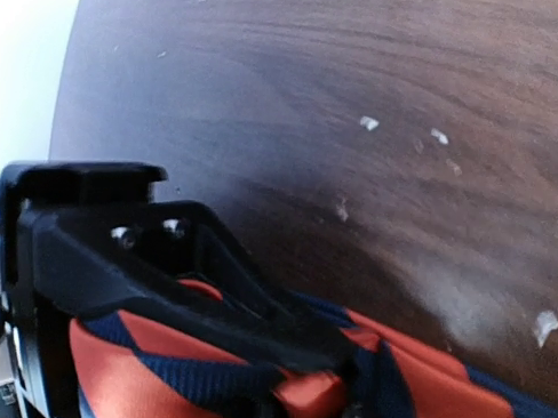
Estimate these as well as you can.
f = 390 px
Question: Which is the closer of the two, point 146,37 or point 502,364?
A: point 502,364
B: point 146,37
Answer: A

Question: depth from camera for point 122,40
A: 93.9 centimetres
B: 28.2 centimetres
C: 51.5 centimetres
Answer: B

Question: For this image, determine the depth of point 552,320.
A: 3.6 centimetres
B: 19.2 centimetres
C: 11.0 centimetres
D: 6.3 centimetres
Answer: D

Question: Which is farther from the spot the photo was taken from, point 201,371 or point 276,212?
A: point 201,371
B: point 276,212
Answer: B

